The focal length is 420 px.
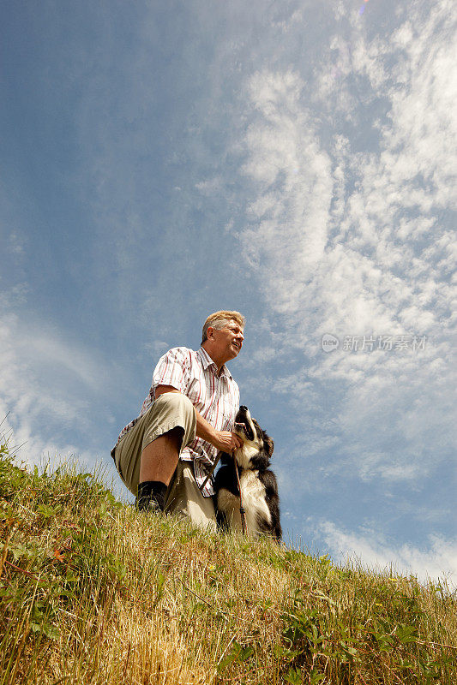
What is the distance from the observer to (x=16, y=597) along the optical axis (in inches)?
49.6

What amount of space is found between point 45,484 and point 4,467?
238 mm

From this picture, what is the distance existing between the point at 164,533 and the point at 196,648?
0.97m

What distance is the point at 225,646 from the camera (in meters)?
1.42

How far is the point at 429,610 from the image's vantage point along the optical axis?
203 cm

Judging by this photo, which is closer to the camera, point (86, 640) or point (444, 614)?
point (86, 640)

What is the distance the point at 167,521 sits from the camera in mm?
2652

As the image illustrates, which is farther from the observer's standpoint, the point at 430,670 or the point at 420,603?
the point at 420,603

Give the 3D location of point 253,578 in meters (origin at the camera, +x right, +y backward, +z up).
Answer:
(0.12, -2.06, -1.17)

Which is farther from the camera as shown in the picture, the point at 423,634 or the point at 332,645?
the point at 423,634

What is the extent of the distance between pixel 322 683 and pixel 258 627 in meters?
0.28

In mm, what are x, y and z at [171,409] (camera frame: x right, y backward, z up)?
(-461, -3338, -540)

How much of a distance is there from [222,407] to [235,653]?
317 centimetres

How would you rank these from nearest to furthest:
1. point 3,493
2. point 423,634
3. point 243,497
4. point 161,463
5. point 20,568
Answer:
point 20,568
point 423,634
point 3,493
point 161,463
point 243,497

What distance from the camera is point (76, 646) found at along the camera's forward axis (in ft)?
4.16

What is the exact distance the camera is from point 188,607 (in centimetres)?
159

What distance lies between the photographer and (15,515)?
1.81 m

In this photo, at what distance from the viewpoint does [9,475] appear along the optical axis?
2.18 metres

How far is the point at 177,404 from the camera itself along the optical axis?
11.0 ft

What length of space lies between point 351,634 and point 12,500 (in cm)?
162

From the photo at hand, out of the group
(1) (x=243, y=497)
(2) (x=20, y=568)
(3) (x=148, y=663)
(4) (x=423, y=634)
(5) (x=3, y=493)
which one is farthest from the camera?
(1) (x=243, y=497)

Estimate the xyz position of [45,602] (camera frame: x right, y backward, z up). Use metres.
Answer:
(-0.60, -1.36, -0.85)

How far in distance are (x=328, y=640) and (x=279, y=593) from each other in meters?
0.44
